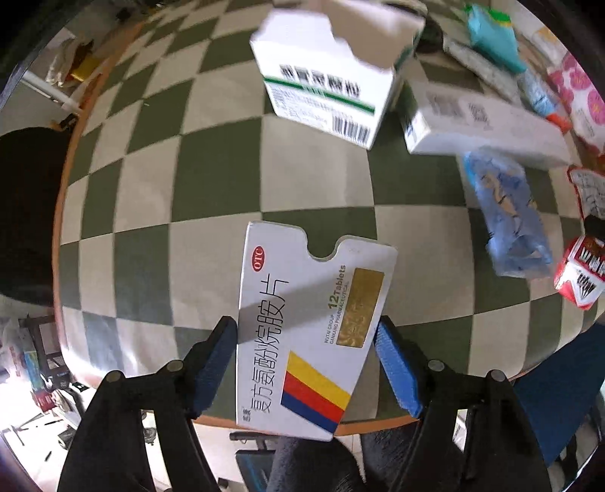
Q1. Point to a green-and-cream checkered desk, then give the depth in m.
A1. (212,159), 0.19 m

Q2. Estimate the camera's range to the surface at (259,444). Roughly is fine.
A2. 0.83 m.

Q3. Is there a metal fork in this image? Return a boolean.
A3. False

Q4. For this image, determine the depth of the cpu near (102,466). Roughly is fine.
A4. I can't tell, because I don't see any cpu.

